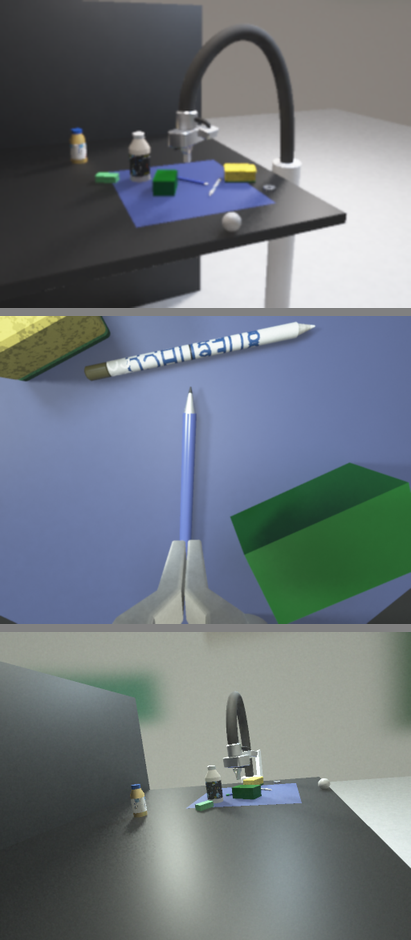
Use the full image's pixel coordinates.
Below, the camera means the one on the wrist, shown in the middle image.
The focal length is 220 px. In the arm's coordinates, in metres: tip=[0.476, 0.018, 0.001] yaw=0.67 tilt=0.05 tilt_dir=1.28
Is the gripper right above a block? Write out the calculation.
Block: at (327, 539)
Spot straight below the gripper: (188, 504)
Offset right in the image ≈ 0.074 m
Offset up in the image ≈ -0.008 m
Image right, in the arm's axes = (cos(yaw), sin(yaw)) = (cos(0.67), sin(0.67)) = (0.784, 0.621)
Image up, in the arm's axes = (-sin(yaw), cos(yaw)) = (-0.621, 0.784)
Move = offset right × image right + offset up × image up = 0.074 × (0.784, 0.621) + (-0.008) × (-0.621, 0.784) = (0.063, 0.040) m
New position = tip + move = (0.476, 0.018) + (0.063, 0.040) = (0.539, 0.058) m
Length of the move = √(0.063² + 0.040²) = 0.075 m
Lined up (within 0.02 m)? 0.075 ≥ 0.02, so no
